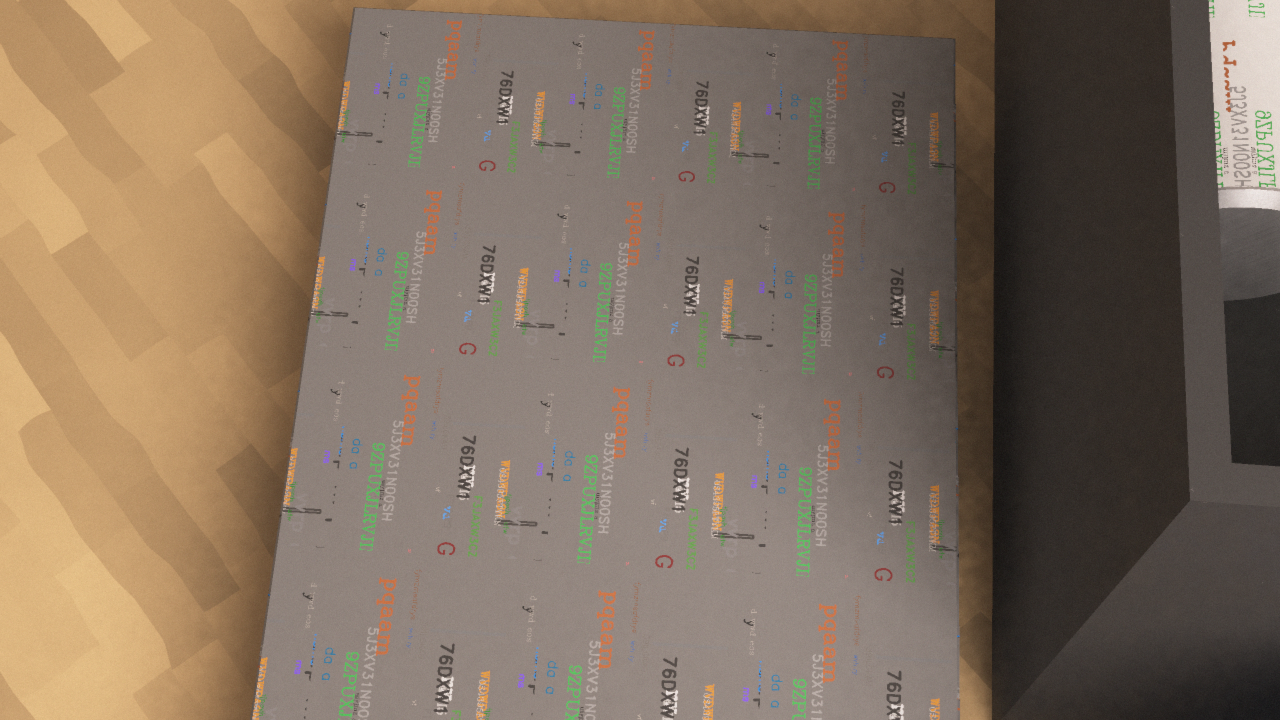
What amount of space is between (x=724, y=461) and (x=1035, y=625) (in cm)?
10.0

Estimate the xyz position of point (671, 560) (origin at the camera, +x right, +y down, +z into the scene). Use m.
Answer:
(0.009, 0.057, 0.524)

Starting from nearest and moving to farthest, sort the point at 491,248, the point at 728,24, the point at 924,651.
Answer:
1. the point at 924,651
2. the point at 491,248
3. the point at 728,24

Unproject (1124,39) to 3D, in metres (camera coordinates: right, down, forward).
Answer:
(0.118, -0.078, 0.447)

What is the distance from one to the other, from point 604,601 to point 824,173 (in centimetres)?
15.3

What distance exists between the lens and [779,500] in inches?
20.90

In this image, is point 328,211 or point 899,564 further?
point 328,211

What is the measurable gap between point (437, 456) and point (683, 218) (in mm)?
107

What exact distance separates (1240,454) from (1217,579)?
7.94 inches

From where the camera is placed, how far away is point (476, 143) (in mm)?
577

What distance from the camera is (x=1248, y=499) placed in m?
0.359

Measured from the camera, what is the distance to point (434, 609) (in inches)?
20.40

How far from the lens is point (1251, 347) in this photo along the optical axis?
1.995 ft

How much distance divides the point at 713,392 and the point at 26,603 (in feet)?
0.746

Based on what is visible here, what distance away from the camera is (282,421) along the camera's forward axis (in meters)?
0.601

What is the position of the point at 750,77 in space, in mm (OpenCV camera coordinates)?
(35, -90, 587)

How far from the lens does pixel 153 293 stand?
24.37 inches

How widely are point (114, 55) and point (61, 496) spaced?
0.545 ft

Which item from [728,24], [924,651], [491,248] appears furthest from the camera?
[728,24]

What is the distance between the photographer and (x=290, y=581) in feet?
1.711

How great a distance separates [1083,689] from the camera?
50.4cm

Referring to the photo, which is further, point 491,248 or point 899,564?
point 491,248

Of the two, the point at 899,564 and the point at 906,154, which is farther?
the point at 906,154
